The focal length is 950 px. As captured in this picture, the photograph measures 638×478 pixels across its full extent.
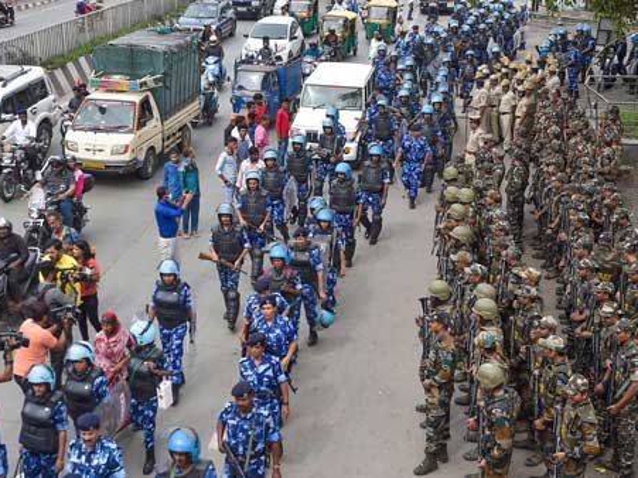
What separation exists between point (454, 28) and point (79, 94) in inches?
515

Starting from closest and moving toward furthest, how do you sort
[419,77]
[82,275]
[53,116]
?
[82,275] → [53,116] → [419,77]

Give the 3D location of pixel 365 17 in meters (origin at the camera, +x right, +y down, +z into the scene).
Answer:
(1.60, -7.60, 32.49)

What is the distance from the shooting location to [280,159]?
17566mm

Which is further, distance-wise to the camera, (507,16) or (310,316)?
(507,16)

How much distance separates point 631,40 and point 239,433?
80.6ft

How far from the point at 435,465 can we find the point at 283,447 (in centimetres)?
151

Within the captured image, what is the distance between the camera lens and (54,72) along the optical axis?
2410cm

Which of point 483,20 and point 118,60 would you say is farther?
point 483,20

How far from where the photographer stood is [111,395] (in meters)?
8.38

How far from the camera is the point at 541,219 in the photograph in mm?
14256

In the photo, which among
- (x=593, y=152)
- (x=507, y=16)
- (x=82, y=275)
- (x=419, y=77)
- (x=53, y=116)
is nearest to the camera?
(x=82, y=275)

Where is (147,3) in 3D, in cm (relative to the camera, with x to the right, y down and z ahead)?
(-615, -846, 3382)

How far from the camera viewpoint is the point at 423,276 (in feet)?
45.6

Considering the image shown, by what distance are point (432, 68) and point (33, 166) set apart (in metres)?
11.8

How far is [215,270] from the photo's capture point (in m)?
13.8

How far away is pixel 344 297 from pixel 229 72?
53.7 feet

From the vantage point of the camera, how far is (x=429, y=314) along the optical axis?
9038 mm

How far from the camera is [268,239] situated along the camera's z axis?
41.5 ft

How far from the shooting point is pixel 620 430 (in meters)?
8.81

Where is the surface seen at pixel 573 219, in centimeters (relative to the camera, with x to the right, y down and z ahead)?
(317, -24, 1186)

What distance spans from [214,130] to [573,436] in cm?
1499

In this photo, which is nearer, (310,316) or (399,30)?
(310,316)
